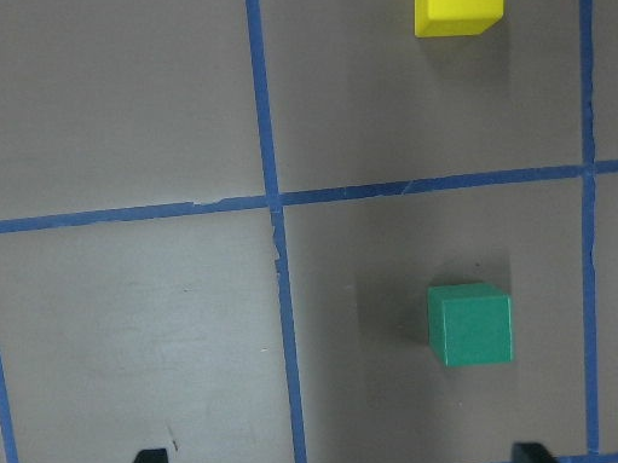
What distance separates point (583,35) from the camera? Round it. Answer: The distance between the lens and point (583,35) is 0.43 meters.
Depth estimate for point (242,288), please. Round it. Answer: Point (242,288) sits 0.44 meters from the camera.
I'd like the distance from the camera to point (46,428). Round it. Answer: The distance between the lens and point (46,428) is 0.45 meters.
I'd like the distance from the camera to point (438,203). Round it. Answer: Point (438,203) is at a depth of 0.44 meters.
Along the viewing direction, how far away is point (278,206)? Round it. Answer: As far as I can tell, point (278,206) is 0.44 meters from the camera.
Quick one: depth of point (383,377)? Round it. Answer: From where the picture was taken, point (383,377) is about 0.45 meters away.
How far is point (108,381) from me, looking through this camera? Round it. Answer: From the lens, point (108,381) is about 0.45 meters away.
